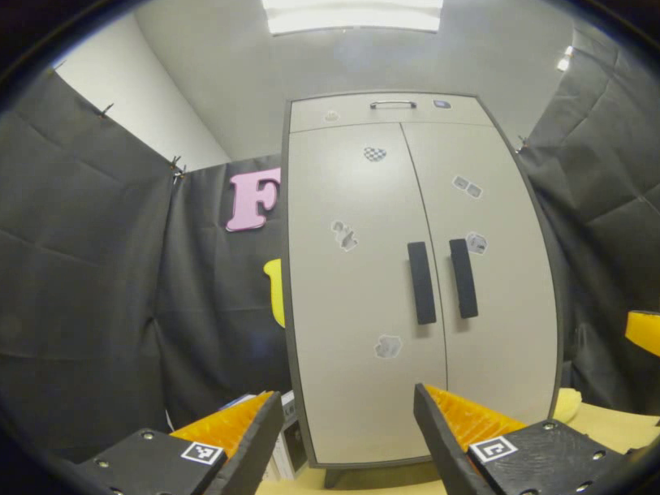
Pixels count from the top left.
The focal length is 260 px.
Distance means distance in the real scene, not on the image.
the spot at x=481, y=307 to the spot at x=459, y=140 dist	531 mm
camera proximity the spot at x=460, y=103 vs the spot at x=434, y=279	the spot at x=434, y=279
the spot at x=304, y=293 camera distance	557 mm
